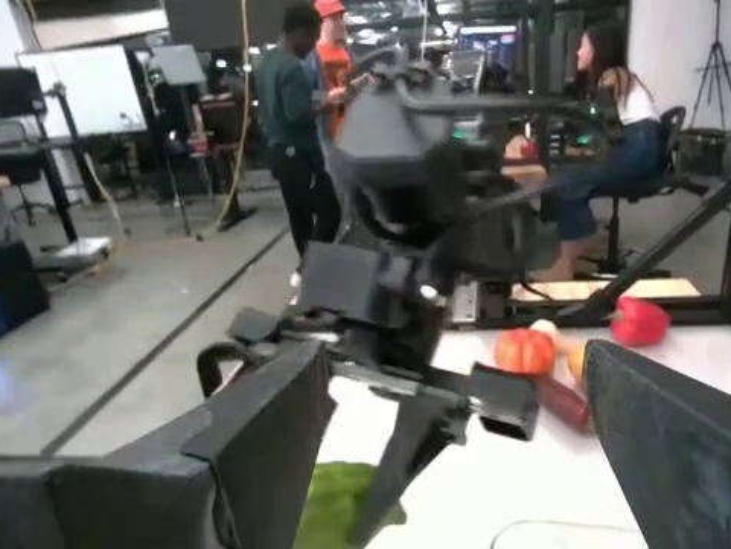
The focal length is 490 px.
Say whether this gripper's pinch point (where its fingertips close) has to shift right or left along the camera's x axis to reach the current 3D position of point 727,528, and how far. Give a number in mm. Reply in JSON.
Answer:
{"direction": "right", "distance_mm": 27}

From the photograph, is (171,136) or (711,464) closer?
(711,464)

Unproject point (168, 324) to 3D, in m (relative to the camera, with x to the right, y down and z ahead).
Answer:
(-1.152, 0.292, 3.008)

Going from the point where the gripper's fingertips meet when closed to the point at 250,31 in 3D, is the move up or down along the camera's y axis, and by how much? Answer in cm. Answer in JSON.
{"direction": "up", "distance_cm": 204.4}

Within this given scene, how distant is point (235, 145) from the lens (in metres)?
4.154

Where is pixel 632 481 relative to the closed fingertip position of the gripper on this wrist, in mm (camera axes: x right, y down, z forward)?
(27, 16, -26)

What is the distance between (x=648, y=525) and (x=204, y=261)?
4.091m

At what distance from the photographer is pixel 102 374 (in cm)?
255.4

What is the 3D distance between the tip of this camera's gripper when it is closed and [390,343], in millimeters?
146

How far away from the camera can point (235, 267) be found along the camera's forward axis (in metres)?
3.766

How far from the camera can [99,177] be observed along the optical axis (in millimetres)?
4873

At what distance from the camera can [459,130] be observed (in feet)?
0.756

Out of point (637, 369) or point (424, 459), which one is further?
point (424, 459)

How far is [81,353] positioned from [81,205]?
2.877 meters

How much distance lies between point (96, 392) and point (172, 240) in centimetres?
240.8

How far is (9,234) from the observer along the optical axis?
3.327 m

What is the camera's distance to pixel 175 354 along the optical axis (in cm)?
265.2

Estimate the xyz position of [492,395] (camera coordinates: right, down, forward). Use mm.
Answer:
(63, 60, 240)

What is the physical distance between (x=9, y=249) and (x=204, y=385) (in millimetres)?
3092

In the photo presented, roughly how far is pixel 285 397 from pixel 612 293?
773 millimetres

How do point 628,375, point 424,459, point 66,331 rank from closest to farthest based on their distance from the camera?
point 628,375 → point 424,459 → point 66,331

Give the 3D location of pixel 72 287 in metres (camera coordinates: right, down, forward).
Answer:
(-2.135, 0.096, 3.793)

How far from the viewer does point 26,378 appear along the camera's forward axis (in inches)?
103.47

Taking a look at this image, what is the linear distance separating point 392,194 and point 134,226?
5.314 m

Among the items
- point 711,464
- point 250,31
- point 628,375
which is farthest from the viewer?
point 250,31

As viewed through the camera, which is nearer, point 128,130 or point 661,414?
point 661,414

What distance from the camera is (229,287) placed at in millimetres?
3432
